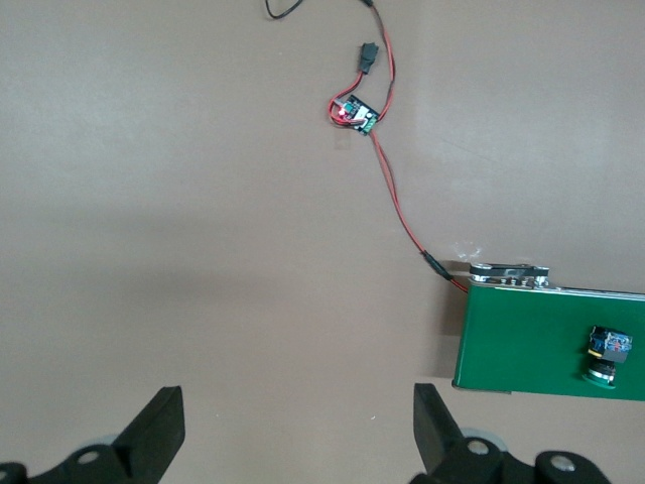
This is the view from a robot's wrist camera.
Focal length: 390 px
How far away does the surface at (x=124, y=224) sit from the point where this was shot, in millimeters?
563mm or so.

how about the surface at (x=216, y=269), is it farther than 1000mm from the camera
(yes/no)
No.

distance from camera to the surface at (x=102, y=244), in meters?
Around 0.568m.

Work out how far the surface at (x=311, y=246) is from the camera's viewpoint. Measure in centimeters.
57.4cm from the camera.

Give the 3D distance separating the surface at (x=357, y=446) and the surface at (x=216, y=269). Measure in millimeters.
367mm

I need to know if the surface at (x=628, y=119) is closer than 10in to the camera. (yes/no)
No.

